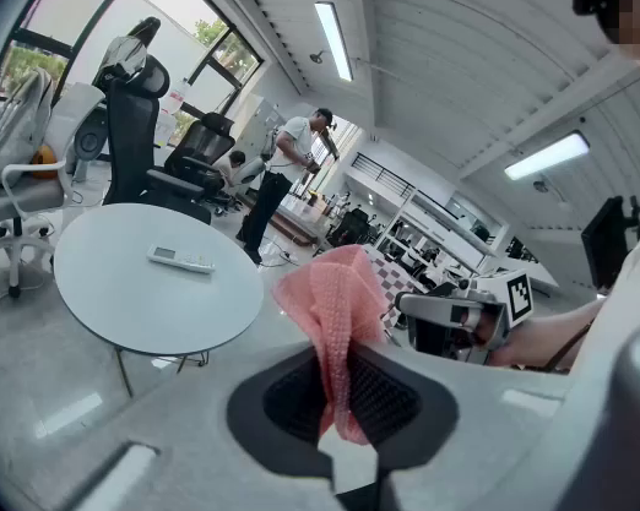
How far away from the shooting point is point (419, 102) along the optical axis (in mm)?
1943

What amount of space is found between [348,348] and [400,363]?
33 millimetres

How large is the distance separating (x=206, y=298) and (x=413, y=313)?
37.6 centimetres

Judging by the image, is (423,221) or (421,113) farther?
(423,221)

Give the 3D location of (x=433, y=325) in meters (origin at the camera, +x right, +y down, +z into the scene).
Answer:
(0.137, 0.087, 0.196)

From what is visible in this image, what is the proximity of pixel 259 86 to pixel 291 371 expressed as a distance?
4.17 meters

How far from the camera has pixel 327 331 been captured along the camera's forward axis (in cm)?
9.5

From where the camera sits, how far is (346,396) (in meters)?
0.09

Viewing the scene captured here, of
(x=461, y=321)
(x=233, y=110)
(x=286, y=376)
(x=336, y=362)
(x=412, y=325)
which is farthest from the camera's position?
(x=233, y=110)

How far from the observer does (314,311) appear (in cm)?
9.9

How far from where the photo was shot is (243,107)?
2612mm

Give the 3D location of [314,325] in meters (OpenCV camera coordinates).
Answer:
(-0.003, 0.038, 0.098)

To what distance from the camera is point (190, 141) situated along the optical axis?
1352 millimetres

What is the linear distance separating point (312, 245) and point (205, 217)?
2.62 m

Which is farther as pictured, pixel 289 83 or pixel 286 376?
pixel 289 83

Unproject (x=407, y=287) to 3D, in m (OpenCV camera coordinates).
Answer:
(0.789, 0.294, 1.559)

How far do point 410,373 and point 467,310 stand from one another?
6.68 inches

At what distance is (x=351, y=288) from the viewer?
10.0cm

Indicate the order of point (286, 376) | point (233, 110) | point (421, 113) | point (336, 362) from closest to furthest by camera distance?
point (286, 376), point (336, 362), point (421, 113), point (233, 110)

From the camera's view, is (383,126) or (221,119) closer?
(221,119)

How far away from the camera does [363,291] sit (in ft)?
0.34

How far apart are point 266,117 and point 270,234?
215.3cm

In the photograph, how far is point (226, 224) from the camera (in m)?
2.31
